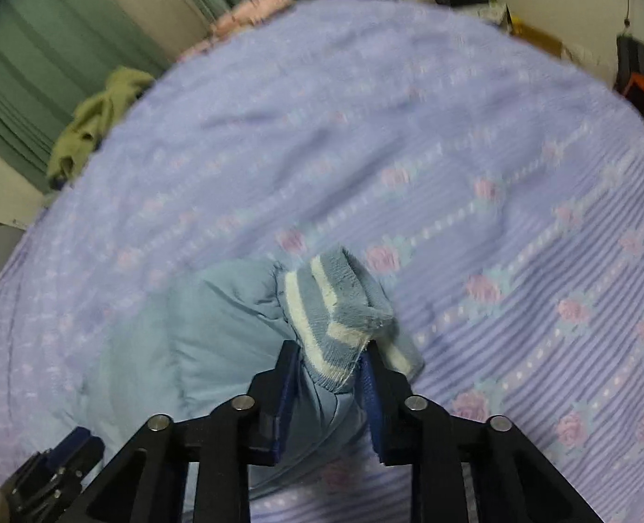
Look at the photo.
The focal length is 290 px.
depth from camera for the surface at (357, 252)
179 mm.

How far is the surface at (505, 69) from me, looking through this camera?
227 mm.

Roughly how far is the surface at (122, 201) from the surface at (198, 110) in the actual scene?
179 mm.

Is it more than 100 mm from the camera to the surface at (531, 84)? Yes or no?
Yes.

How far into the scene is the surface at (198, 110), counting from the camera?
372 mm.

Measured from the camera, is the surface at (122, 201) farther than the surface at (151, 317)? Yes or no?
Yes.

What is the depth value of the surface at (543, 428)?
94 mm.

